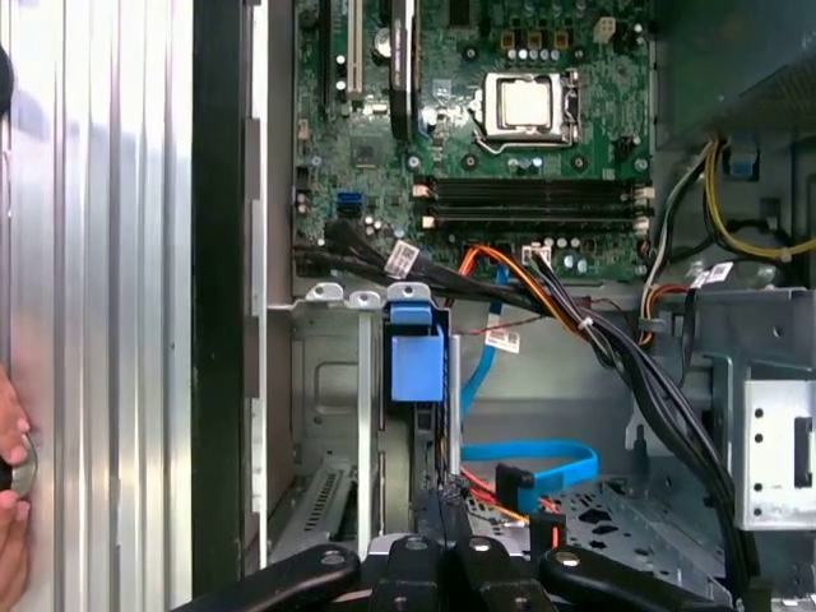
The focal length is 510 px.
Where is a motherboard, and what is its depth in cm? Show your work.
Position in the image: (463, 121)
Endpoints: (296, 141), (649, 141)
Size in the image = 649 - 296 = 353 px
Real size ≈ 24.3 cm
Distance = focal length * real size / size in the image = 510 * 24.3 / 353 = 35.1 cm
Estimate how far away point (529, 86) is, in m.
0.341
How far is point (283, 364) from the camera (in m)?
0.333
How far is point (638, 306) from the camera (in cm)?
35.1
